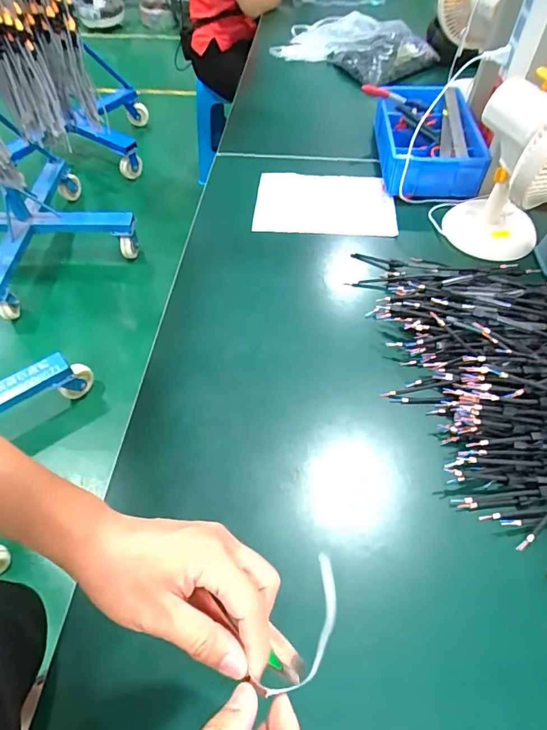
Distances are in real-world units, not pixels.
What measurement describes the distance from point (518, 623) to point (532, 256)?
2.061ft

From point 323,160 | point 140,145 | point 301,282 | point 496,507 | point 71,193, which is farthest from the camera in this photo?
point 140,145

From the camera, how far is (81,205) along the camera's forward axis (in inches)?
85.84

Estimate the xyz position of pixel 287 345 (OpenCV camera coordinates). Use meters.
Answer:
(0.023, -0.034, 0.749)

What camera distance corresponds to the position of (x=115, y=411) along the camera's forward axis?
1.484 m

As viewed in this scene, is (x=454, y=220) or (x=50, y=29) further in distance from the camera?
(x=50, y=29)

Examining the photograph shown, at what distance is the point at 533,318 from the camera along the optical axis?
66.0 cm

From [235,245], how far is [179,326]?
0.741ft

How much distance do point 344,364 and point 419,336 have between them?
123 millimetres

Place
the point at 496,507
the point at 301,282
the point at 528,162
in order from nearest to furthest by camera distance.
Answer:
the point at 496,507 < the point at 528,162 < the point at 301,282

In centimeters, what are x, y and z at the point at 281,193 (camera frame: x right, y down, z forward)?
(1.8, -40.1, 103.7)

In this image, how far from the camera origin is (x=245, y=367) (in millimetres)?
728

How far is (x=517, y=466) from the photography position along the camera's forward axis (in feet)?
1.893

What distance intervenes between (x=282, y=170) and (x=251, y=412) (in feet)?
2.128

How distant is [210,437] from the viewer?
0.663 meters

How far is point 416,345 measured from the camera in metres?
0.694

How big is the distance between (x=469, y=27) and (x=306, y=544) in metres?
1.170

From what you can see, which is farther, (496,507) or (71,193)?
(71,193)

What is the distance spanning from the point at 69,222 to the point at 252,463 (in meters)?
1.558

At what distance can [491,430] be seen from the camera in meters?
0.584

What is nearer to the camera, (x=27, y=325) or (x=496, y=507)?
(x=496, y=507)

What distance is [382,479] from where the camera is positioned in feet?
2.000

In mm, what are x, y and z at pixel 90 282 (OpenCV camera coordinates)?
(-777, -351, 1888)
